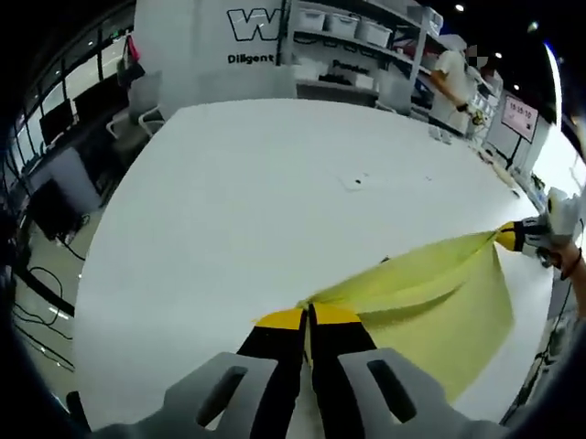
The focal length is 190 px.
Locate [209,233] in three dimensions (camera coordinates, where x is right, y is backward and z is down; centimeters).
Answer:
(-11.3, -23.0, 1.8)

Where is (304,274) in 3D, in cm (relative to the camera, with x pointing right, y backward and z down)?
(0.8, -20.9, 6.1)

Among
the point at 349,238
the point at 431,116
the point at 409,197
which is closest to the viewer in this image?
the point at 349,238

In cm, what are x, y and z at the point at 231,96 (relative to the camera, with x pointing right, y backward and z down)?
(-29.6, -70.4, -55.0)

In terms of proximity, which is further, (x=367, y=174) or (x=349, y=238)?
(x=367, y=174)

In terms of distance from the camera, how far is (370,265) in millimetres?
224

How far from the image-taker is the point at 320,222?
0.263 meters

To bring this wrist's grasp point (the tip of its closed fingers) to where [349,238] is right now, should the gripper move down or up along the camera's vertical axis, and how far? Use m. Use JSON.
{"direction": "up", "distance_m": 0.026}

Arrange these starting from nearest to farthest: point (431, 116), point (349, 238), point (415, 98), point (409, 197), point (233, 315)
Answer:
point (233, 315)
point (349, 238)
point (409, 197)
point (431, 116)
point (415, 98)

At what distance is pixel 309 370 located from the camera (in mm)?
136

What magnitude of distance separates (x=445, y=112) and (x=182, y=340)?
1625 mm

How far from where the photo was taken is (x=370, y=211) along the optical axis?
0.289 meters

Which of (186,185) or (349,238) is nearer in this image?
(349,238)

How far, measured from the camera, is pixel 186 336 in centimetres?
14.4

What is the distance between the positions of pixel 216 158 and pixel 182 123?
316 mm

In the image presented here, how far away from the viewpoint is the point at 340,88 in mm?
1587

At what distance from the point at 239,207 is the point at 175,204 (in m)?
0.107

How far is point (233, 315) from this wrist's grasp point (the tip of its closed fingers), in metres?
0.087

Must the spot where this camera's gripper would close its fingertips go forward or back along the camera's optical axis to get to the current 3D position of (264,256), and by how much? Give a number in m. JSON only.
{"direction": "forward", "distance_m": 0.095}

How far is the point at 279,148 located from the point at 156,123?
1653 millimetres

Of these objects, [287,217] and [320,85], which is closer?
[287,217]

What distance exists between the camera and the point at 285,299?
0.188 m

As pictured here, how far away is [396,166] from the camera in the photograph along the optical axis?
404 millimetres

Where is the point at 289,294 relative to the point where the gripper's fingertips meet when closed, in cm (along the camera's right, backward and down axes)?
(-0.6, -6.8, 2.7)

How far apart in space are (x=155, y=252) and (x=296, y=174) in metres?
0.256

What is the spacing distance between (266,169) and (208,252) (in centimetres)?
18.3

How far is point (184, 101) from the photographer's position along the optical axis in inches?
65.57
